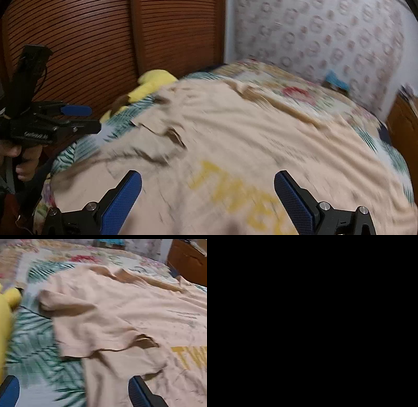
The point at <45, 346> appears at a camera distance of 0.204 m.
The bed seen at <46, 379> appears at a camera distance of 0.171 m.
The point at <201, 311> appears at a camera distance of 0.370 m.
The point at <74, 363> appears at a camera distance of 0.196 m.
